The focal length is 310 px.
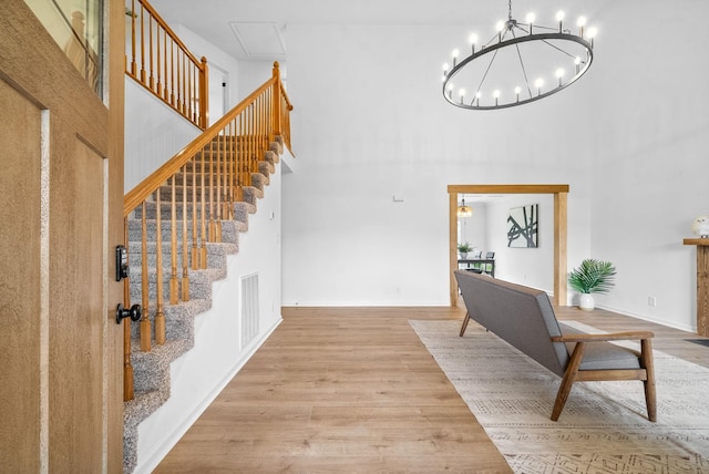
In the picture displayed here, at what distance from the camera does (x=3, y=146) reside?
548 mm

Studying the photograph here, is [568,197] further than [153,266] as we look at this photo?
Yes

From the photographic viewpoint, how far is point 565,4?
4848 mm

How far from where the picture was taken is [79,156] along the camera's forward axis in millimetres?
768

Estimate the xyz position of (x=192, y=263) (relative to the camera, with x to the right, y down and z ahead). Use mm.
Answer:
(-1179, 189, 2221)

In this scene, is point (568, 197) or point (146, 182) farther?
point (568, 197)

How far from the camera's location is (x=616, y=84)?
15.9 feet

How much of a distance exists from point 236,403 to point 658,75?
6330 mm

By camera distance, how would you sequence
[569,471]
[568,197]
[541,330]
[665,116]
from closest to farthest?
1. [569,471]
2. [541,330]
3. [665,116]
4. [568,197]

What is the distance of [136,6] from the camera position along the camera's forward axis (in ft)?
15.3

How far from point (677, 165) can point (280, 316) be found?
562 centimetres

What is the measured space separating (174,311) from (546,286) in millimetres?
7428

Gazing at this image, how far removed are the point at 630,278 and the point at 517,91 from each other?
3.36m

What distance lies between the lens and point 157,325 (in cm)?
175

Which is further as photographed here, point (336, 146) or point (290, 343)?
point (336, 146)

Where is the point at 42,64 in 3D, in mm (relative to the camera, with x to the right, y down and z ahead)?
(-633, -349, 620)

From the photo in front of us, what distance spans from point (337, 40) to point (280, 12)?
1.00 metres

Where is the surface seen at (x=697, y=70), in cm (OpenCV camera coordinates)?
(418, -203, 373)

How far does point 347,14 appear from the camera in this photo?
508 cm

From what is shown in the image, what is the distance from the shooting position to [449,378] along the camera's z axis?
2539 mm

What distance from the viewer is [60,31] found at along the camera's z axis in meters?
0.77

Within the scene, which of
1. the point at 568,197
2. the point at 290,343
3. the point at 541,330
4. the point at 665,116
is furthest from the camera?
the point at 568,197

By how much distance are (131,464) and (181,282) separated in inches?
39.1
